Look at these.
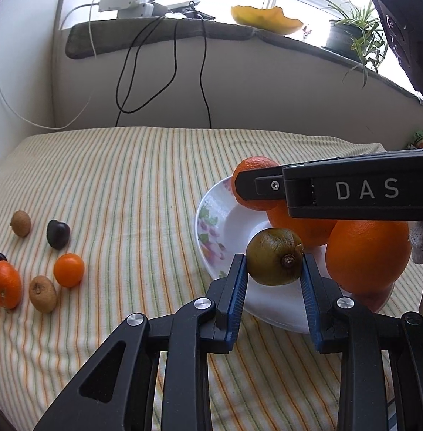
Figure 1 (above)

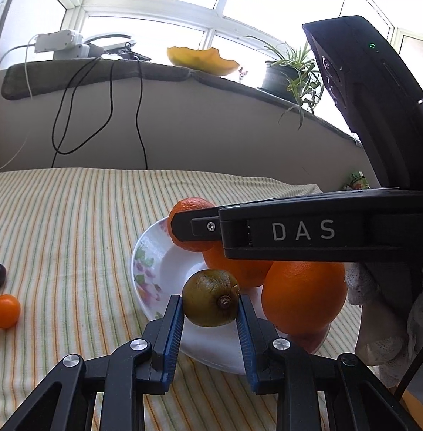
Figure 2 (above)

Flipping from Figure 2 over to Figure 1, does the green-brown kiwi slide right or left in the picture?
right
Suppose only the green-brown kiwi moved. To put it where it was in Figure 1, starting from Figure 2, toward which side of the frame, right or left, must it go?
right
